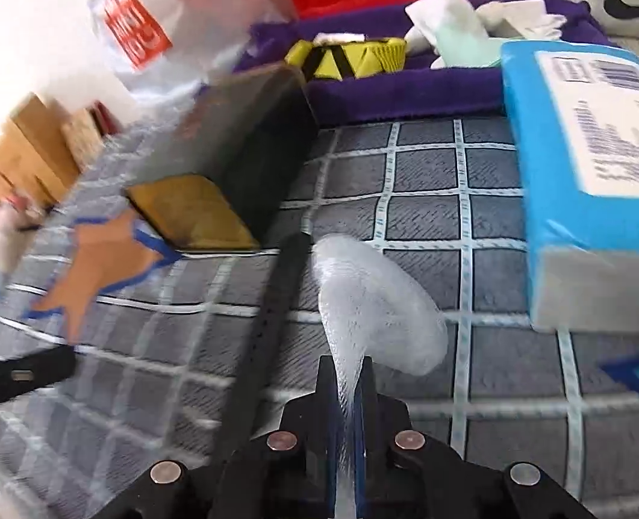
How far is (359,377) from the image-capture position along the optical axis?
10.6 centimetres

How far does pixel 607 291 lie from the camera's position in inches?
3.69

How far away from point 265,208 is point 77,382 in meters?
0.17

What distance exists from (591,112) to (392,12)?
1.040 ft

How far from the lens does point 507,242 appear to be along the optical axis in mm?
156

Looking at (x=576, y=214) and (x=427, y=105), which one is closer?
(x=576, y=214)

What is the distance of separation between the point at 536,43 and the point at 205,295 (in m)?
0.23

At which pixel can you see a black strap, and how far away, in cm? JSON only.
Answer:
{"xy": [271, 320], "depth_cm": 17.5}

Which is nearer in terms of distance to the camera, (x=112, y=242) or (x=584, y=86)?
(x=584, y=86)

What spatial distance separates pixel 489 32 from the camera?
237 millimetres

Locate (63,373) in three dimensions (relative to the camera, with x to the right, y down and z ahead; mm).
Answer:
(-133, 56, 151)

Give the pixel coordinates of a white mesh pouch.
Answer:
[379, 308]

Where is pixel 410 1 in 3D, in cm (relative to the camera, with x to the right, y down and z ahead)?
(9.6, -29.1, 33.4)

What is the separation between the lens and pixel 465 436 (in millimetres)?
112

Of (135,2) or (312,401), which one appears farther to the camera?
(135,2)

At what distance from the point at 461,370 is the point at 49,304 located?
324 millimetres

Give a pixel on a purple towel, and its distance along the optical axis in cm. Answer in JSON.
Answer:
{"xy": [397, 85], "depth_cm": 22.0}

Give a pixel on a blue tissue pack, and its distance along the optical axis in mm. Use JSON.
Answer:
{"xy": [614, 163], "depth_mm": 94}

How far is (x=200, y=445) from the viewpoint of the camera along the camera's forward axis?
0.474 feet

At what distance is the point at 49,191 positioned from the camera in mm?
806

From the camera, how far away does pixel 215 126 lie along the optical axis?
192 millimetres
